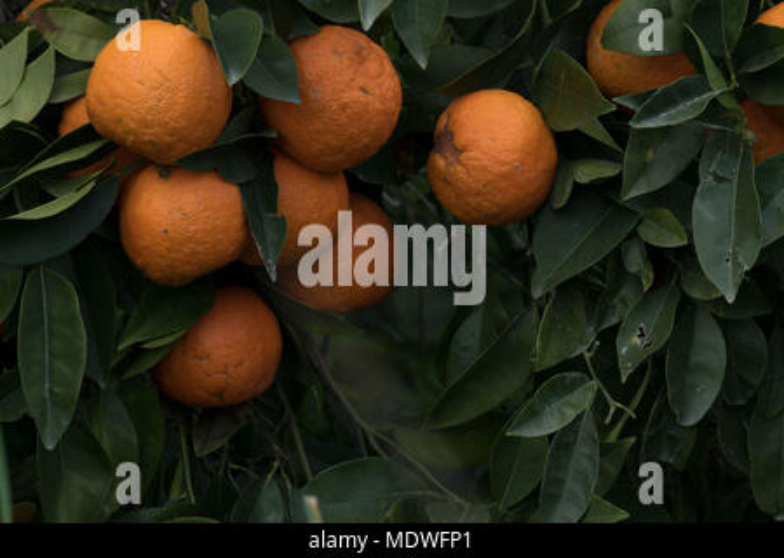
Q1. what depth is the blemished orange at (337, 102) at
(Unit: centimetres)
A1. 88.3 cm

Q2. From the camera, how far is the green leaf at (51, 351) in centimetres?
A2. 87.3 cm

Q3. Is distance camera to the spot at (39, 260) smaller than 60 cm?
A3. No

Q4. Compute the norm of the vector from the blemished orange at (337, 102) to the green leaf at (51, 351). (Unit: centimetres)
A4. 19.3 cm

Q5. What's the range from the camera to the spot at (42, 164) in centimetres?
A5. 87.7 cm

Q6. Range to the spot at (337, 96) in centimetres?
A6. 88.3 cm

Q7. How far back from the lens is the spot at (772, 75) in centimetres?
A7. 89.6 cm

